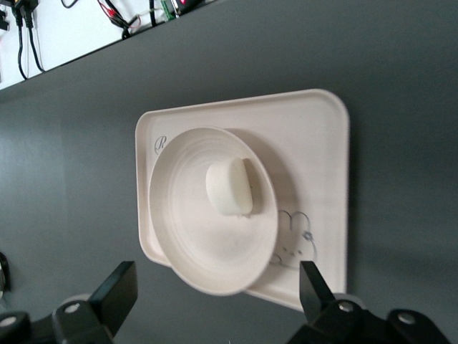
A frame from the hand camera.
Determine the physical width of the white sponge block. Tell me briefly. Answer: The white sponge block: about 4.7 cm.
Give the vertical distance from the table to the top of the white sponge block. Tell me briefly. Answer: It reaches 4.6 cm.
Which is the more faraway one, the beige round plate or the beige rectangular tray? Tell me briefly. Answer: Farther: the beige round plate
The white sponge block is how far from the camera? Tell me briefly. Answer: The depth is 28.8 cm.
